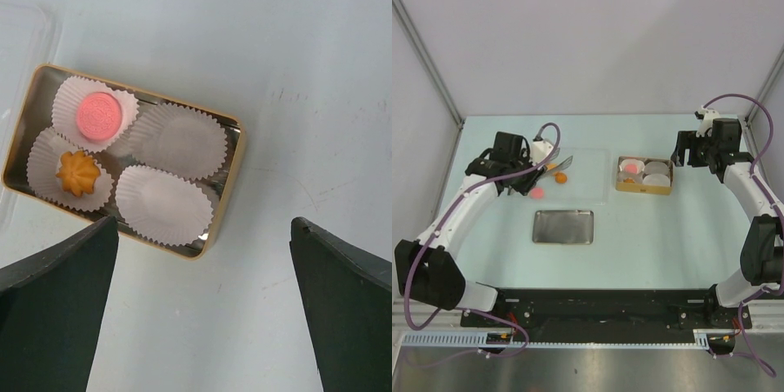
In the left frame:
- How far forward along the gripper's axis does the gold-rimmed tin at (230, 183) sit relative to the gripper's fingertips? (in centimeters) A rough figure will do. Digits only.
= 10
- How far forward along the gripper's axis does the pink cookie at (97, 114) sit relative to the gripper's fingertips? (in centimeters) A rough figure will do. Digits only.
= 16
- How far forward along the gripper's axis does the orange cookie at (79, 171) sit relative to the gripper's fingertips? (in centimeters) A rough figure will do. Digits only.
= 13
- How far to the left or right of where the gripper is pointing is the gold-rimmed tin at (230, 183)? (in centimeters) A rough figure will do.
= 2 right
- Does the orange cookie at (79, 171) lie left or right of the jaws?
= left
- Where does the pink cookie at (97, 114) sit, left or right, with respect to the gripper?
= left
